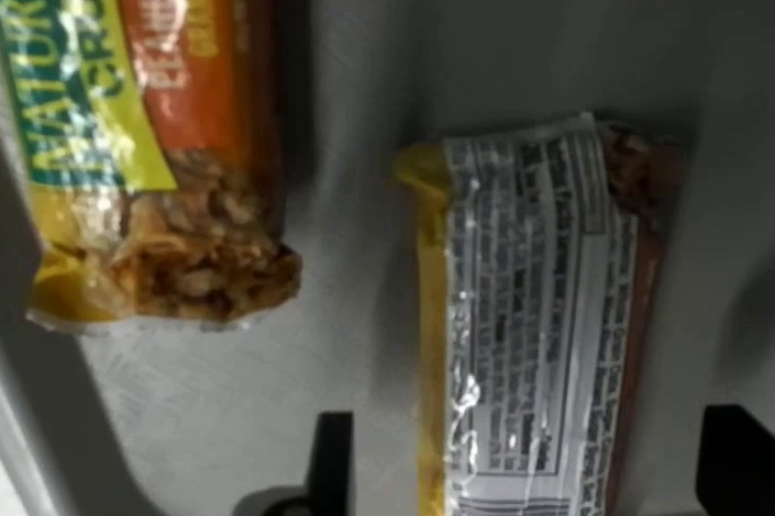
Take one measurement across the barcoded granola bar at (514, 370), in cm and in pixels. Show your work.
Actual size ≈ 4.3 cm
Endpoints: (420, 376), (638, 363)
Size in pixels = √((638 - 420)² + (376 - 363)²) = 218 px
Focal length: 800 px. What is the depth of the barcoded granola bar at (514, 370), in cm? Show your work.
Depth = focal length × actual size / size in pixels = 800 × 4.3 / 218 = 15.8 cm
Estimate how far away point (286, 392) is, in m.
0.188
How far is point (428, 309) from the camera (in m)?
0.157
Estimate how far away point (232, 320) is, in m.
0.150
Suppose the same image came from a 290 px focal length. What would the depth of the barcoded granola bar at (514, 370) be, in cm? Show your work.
Depth = focal length × actual size / size in pixels = 290 × 4.3 / 218 = 5.7 cm
